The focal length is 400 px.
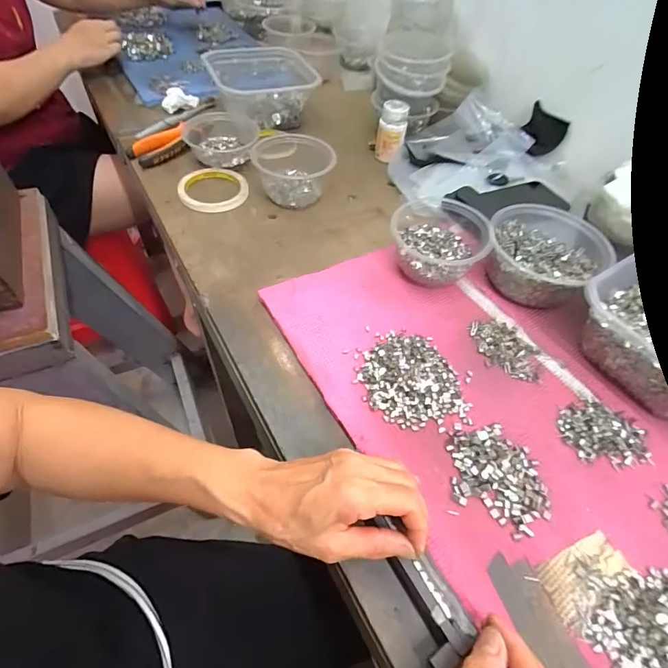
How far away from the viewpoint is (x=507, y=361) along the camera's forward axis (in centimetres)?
42.2

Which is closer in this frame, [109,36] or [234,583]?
[234,583]

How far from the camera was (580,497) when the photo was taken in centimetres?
34.5

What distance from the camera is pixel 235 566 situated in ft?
1.553

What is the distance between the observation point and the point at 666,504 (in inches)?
13.49

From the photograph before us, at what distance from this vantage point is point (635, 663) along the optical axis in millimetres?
273

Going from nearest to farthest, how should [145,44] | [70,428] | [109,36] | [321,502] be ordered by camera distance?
[321,502], [70,428], [109,36], [145,44]

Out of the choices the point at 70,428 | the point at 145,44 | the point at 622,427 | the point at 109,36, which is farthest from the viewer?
the point at 145,44

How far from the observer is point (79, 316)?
0.906 meters

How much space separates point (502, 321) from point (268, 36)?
0.827 meters

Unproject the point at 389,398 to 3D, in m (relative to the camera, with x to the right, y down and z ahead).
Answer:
(0.053, 0.062, 0.386)

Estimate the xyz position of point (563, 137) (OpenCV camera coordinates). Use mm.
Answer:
(378, -324, 660)

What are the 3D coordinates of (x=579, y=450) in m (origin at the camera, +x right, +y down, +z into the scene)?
(0.225, 0.107, 0.367)

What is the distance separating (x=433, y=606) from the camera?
0.274 metres

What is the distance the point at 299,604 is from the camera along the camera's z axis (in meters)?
0.529

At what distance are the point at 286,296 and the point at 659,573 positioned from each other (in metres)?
0.408

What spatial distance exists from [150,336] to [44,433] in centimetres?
72.3

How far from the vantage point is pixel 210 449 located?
310mm

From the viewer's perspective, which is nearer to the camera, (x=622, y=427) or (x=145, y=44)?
(x=622, y=427)

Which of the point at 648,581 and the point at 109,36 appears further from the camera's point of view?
the point at 109,36

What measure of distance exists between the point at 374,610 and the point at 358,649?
10.91 inches

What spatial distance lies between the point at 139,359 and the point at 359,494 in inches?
36.06

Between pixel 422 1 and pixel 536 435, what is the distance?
723 mm
